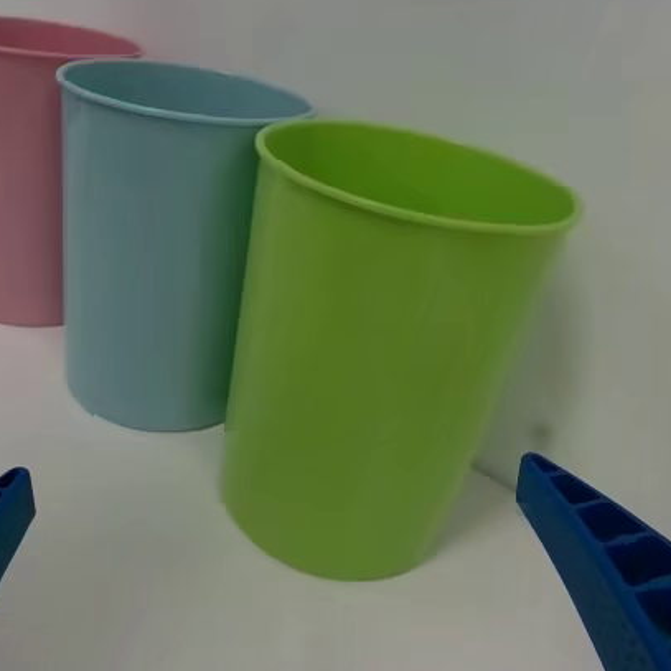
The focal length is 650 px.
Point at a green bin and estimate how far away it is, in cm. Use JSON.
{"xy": [386, 350], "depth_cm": 29.3}
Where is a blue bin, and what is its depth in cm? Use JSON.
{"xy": [155, 244], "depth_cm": 38.4}
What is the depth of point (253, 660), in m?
0.317
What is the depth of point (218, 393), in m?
0.454
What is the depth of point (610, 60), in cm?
34.6
